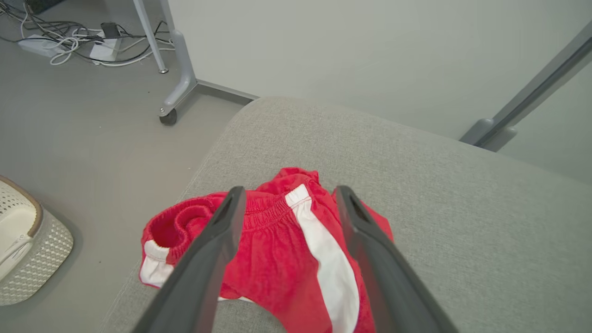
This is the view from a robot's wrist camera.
Along the camera's viewing axis, the spot at x=64, y=280 is 52.7 cm out.
Along the camera's viewing axis, the spot at x=343, y=166 is 31.0 cm out.
Along the camera's viewing axis, the spot at x=479, y=15 is 45.8 cm out.
Along the camera's viewing axis, the spot at x=131, y=238 is 59.3 cm out.
Along the camera's viewing axis, the spot at x=137, y=280 is 23.4 cm out.
Along the camera's viewing axis, the spot at x=152, y=176 is 69.7 cm out.
